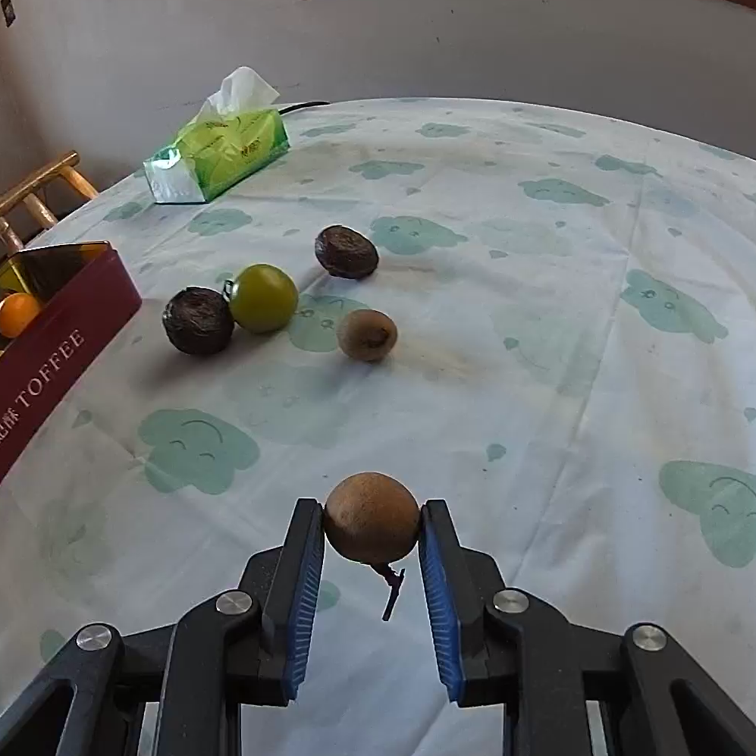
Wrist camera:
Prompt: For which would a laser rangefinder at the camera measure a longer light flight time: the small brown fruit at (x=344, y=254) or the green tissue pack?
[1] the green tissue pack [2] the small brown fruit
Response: [1]

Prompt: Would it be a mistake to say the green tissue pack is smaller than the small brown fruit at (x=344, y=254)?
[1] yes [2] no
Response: [1]

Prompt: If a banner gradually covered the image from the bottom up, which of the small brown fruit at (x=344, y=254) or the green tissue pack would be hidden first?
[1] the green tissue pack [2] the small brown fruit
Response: [2]

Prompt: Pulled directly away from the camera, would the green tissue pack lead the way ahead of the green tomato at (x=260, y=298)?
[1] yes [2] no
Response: [1]

